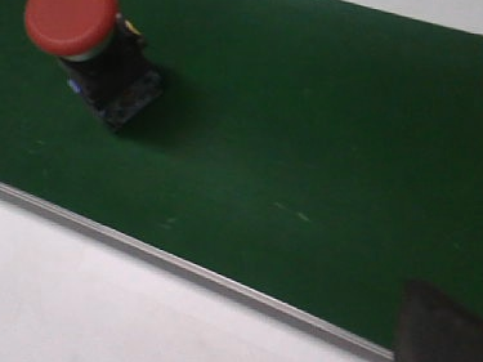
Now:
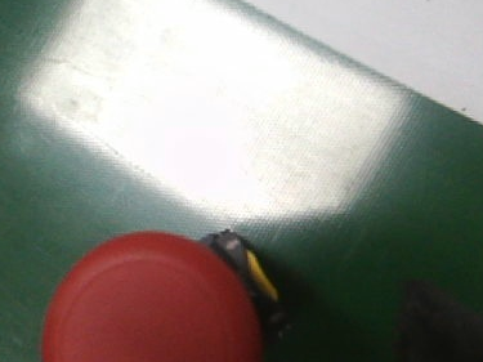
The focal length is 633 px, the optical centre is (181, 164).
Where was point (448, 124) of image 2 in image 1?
[320, 0]
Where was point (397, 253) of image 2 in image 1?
[303, 67]
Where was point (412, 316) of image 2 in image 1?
on the gripper
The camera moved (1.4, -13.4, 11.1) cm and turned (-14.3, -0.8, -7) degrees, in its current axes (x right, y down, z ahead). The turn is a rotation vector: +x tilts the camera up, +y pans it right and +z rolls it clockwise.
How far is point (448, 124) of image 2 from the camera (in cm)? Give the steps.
Same point in image 1: (320, 0)
Lens distortion: small
With the camera's turn undone = (320, 0) rotated by (14.3, 0.8, 7) degrees = (375, -163)
Disparity in y = -163 - 124 = -287 px
Pixels from centre = -163 - 164 = -327 px
Depth = (focal length * move down - pixels from centre * move ahead) / disparity = (633 * (-13.4) - (-327) * 11.1) / (-287) = (-8482.2 - (-3629.7)) / (-287) = -4852.5 / (-287) = 16.9 cm
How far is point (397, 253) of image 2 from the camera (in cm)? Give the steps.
Same point in image 1: (303, 67)
Lens distortion: small
With the camera's turn undone = (303, 67) rotated by (14.3, 0.8, 7) degrees = (343, -87)
Disparity in y = -87 - 253 = -340 px
Pixels from centre = -87 - 164 = -251 px
Depth = (focal length * move down - pixels from centre * move ahead) / disparity = (633 * (-13.4) - (-251) * 11.1) / (-340) = (-8482.2 - (-2786.1)) / (-340) = -5696.1 / (-340) = 16.8 cm
